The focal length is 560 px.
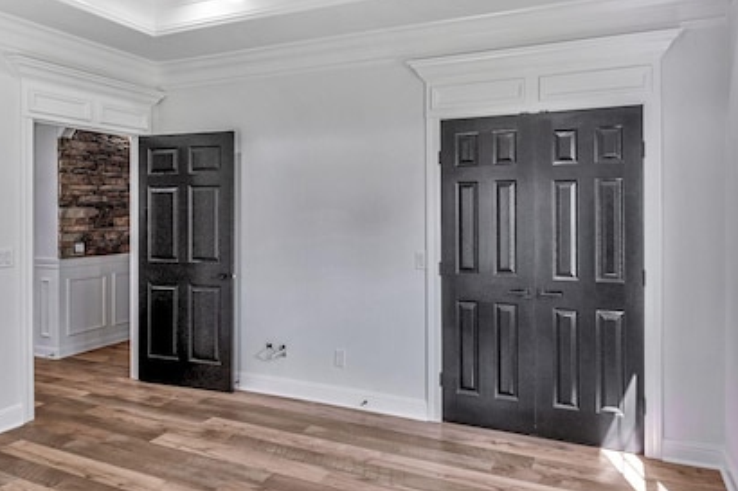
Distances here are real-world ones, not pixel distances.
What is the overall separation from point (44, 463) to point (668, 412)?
3549 millimetres

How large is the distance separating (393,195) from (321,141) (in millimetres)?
693

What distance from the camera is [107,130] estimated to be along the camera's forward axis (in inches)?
169

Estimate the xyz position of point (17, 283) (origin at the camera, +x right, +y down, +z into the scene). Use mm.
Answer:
(-2328, 241, 3724)

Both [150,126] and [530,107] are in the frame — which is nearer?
[530,107]

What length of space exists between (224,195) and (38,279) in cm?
256

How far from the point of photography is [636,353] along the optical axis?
3345 mm

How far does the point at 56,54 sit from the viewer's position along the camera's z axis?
381 centimetres

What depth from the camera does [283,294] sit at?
4315 mm

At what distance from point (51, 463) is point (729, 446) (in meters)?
3.68

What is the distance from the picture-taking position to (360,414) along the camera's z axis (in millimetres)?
3991

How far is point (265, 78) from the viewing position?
4237mm

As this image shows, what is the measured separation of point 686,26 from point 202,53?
10.9 ft

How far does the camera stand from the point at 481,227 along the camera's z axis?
3.63 m

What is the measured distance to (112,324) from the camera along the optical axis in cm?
601

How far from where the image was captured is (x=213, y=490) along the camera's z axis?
2.95 m

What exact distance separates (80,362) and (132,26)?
3231 millimetres

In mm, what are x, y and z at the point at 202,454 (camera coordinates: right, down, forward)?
(-967, 1201, 3353)

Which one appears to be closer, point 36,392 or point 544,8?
point 544,8

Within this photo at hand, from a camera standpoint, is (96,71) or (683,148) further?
(96,71)

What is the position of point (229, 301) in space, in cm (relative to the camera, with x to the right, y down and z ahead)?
(-108, 42, 438)
